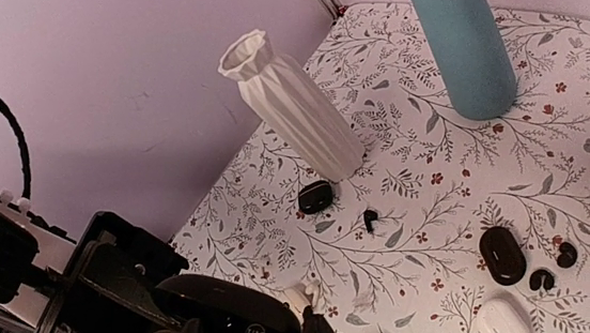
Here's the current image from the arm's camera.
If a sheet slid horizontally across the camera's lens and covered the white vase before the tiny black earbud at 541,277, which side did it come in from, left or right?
left
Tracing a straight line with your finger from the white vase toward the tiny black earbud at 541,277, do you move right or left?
right
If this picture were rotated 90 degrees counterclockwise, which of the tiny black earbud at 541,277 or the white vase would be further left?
the white vase
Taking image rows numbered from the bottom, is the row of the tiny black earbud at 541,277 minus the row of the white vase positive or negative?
negative
